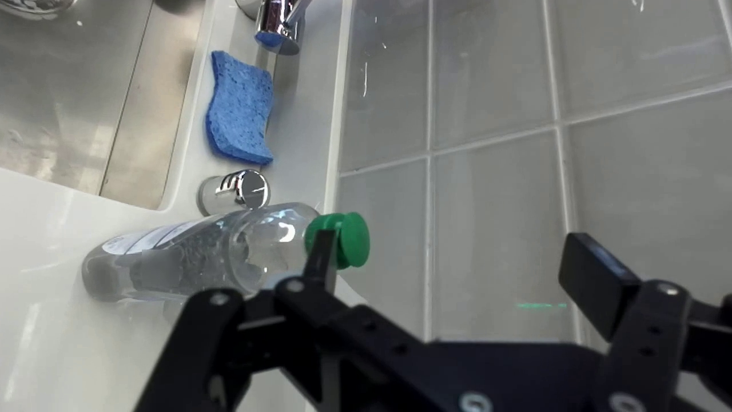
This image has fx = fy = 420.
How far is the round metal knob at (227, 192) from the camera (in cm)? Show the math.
Actual size ~ 6.6 cm
Opposite edges: (197, 197), (268, 186)
Size in pixels = sqrt((268 - 197)**2 + (197 - 186)**2) = 72 px
Distance from the camera = focal length * actual size / size in pixels = 420 * 6.6 / 72 = 38.5 cm
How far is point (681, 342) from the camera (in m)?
0.09
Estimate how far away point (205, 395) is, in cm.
7.8
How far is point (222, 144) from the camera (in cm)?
40.4
